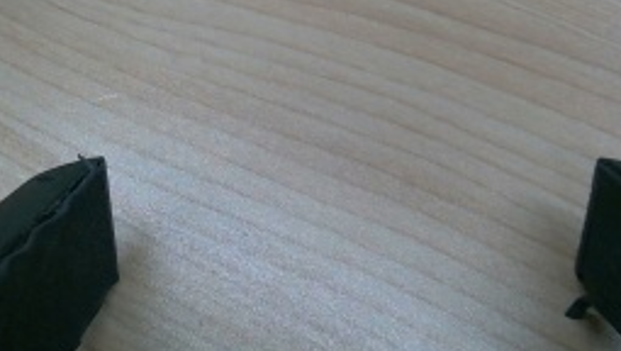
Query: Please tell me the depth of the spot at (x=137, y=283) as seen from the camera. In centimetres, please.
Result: 10.0
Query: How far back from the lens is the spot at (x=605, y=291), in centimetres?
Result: 8.5
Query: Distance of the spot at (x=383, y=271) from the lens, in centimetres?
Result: 10.1
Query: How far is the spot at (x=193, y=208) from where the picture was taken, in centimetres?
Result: 10.6
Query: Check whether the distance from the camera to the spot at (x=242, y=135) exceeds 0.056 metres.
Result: yes
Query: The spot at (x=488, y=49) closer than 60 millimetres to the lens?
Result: no
